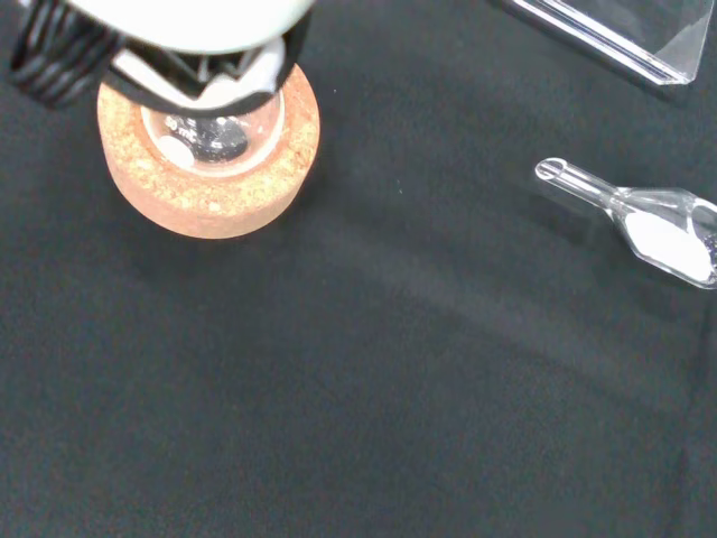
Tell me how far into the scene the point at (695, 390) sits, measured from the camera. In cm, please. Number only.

31.2

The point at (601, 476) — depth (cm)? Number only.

28.8

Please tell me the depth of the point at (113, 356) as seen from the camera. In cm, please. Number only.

24.7

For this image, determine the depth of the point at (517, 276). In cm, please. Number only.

30.2

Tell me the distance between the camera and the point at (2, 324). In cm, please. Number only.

24.0

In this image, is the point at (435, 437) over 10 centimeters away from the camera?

Yes

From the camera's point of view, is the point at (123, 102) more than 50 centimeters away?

No

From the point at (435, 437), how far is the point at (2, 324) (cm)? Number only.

16.4

